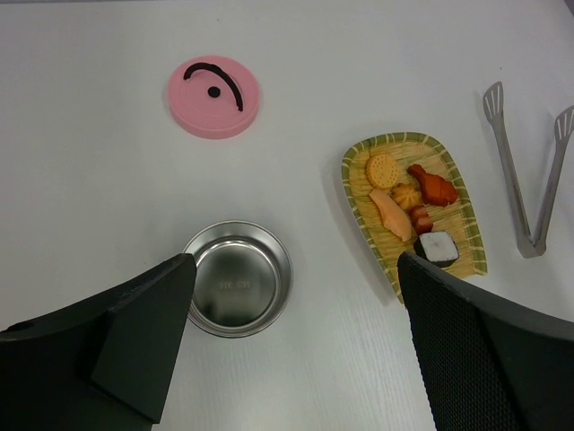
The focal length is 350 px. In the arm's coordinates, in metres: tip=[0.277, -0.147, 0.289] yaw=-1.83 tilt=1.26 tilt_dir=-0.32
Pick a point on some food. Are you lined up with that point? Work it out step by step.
Food: pixel (439, 192)
Where the gripper would land if lowered straight down: (255, 318)
Gap right in the picture ≈ 0.228 m
Gap up in the picture ≈ 0.159 m
Picture right, in the arm's axes = (cos(yaw), sin(yaw)) = (cos(-1.83), sin(-1.83)) = (-0.256, -0.967)
Picture up, in the arm's axes = (-sin(yaw), cos(yaw)) = (0.967, -0.256)
Move = gap right × picture right + gap up × picture up = 0.228 × (-0.256, -0.967) + 0.159 × (0.967, -0.256) = (0.095, -0.261) m
Target = tip + move = (0.277, -0.147) + (0.095, -0.261) = (0.372, -0.408) m
Length of the move = √(0.095² + (-0.261)²) = 0.278 m
Lined up (within 0.02 m)? 0.278 ≥ 0.02, so no
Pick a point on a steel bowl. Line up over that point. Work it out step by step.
Steel bowl: pixel (244, 280)
Where the gripper would land if lowered straight down: (255, 318)
Gap right in the picture ≈ -0.014 m
Gap up in the picture ≈ 0.043 m
Picture right, in the arm's axes = (cos(yaw), sin(yaw)) = (cos(-1.83), sin(-1.83)) = (-0.256, -0.967)
Picture up, in the arm's axes = (-sin(yaw), cos(yaw)) = (0.967, -0.256)
Move = gap right × picture right + gap up × picture up = -0.014 × (-0.256, -0.967) + 0.043 × (0.967, -0.256) = (0.045, 0.003) m
Target = tip + move = (0.277, -0.147) + (0.045, 0.003) = (0.322, -0.144) m
Length of the move = √(0.045² + 0.003²) = 0.045 m
Lined up to begin with (within 0.02 m)? 0.045 ≥ 0.02, so no
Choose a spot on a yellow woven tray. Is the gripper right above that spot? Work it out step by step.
Yellow woven tray: pixel (411, 148)
Where the gripper would land if lowered straight down: (255, 318)
Gap right in the picture ≈ 0.203 m
Gap up in the picture ≈ 0.229 m
Picture right, in the arm's axes = (cos(yaw), sin(yaw)) = (cos(-1.83), sin(-1.83)) = (-0.256, -0.967)
Picture up, in the arm's axes = (-sin(yaw), cos(yaw)) = (0.967, -0.256)
Move = gap right × picture right + gap up × picture up = 0.203 × (-0.256, -0.967) + 0.229 × (0.967, -0.256) = (0.169, -0.255) m
Target = tip + move = (0.277, -0.147) + (0.169, -0.255) = (0.446, -0.402) m
Length of the move = √(0.169² + (-0.255)²) = 0.306 m
Lined up (within 0.02 m)? 0.306 ≥ 0.02, so no
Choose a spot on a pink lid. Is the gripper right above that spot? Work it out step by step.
Pink lid: pixel (212, 92)
Where the gripper would land if lowered straight down: (255, 318)
Gap right in the picture ≈ -0.072 m
Gap up in the picture ≈ 0.288 m
Picture right, in the arm's axes = (cos(yaw), sin(yaw)) = (cos(-1.83), sin(-1.83)) = (-0.256, -0.967)
Picture up, in the arm's axes = (-sin(yaw), cos(yaw)) = (0.967, -0.256)
Move = gap right × picture right + gap up × picture up = -0.072 × (-0.256, -0.967) + 0.288 × (0.967, -0.256) = (0.297, -0.004) m
Target = tip + move = (0.277, -0.147) + (0.297, -0.004) = (0.574, -0.151) m
Length of the move = √(0.297² + (-0.004)²) = 0.297 m
Lined up (within 0.02 m)? 0.297 ≥ 0.02, so no
